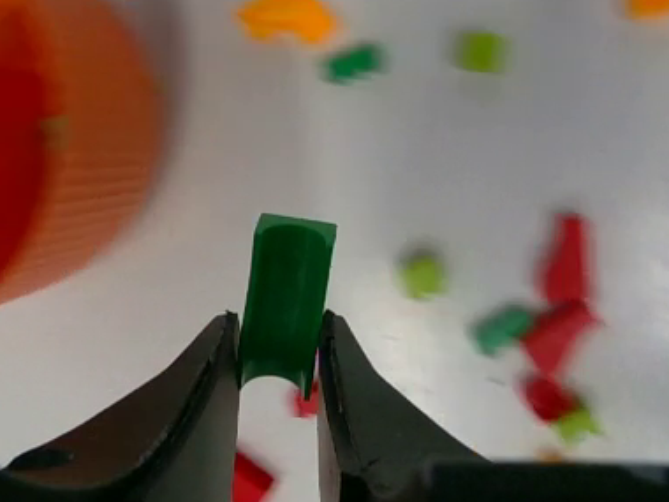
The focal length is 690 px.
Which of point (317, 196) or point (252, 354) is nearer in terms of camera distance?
point (252, 354)

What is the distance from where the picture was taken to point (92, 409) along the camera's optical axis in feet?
1.105

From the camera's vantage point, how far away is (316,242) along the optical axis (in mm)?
139

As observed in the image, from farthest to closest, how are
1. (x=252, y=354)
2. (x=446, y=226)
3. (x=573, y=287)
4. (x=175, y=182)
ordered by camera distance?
(x=175, y=182) → (x=446, y=226) → (x=573, y=287) → (x=252, y=354)

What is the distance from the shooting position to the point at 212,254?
1.025 feet

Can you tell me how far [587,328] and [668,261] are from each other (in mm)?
41

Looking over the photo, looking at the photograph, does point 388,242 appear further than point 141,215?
No

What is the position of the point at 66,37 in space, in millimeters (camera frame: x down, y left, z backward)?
(-73, 92, -232)

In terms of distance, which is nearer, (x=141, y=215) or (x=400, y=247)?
(x=400, y=247)

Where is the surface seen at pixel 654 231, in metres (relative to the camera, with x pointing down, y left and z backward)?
(-0.008, -0.126, -0.276)

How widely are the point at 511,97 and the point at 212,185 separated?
0.133 meters

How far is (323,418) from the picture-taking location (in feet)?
0.292

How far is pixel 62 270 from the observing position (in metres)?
0.269

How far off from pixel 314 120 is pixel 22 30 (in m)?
0.119

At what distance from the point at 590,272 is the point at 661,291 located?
0.095 feet

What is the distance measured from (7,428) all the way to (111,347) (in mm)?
78

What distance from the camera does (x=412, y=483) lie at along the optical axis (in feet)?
0.109

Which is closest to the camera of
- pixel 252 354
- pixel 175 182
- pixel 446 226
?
pixel 252 354

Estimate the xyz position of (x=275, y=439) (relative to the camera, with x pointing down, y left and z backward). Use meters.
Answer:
(0.022, 0.007, -0.082)

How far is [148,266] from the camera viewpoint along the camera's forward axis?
12.57 inches

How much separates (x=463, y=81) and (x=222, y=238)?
0.124 metres

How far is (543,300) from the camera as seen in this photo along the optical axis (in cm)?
28.6

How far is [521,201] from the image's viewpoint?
283 millimetres
